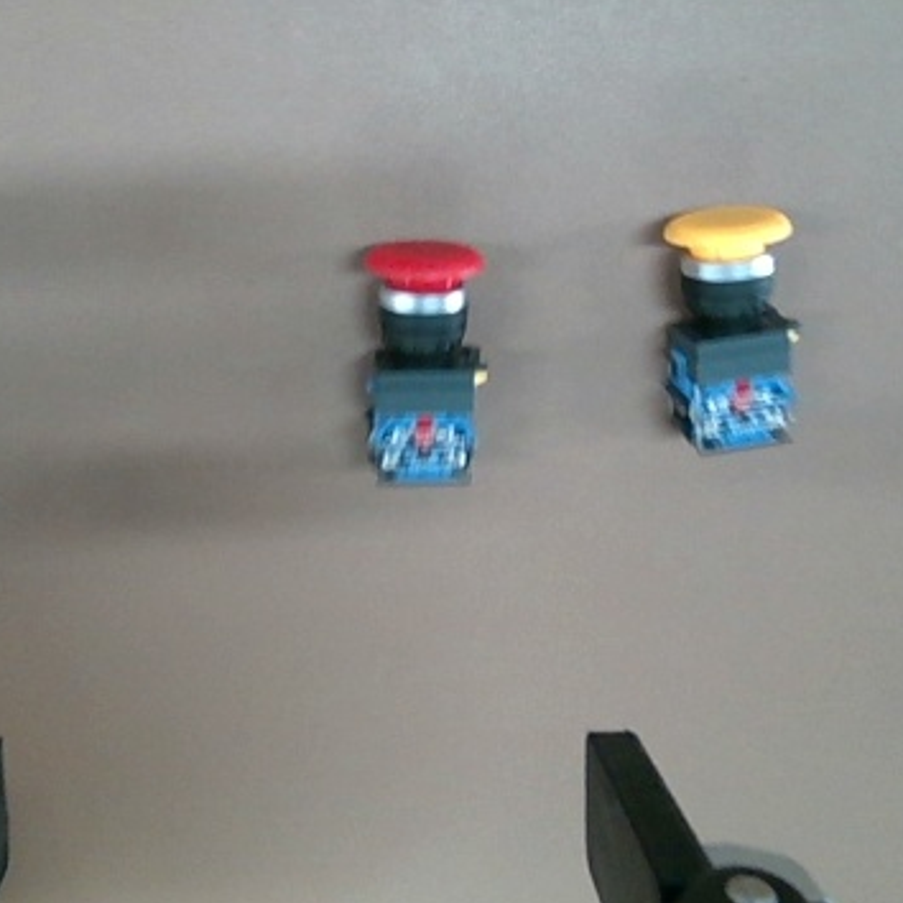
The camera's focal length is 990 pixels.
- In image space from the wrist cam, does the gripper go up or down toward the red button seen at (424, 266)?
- Up
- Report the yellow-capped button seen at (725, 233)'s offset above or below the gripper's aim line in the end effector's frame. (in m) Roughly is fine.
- Up 0.09 meters
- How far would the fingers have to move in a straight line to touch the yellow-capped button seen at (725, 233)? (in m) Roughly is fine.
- About 0.22 meters
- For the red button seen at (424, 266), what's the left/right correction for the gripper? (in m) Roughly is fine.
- Right 0.03 meters
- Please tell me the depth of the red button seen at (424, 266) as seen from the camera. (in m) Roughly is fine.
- About 0.31 meters
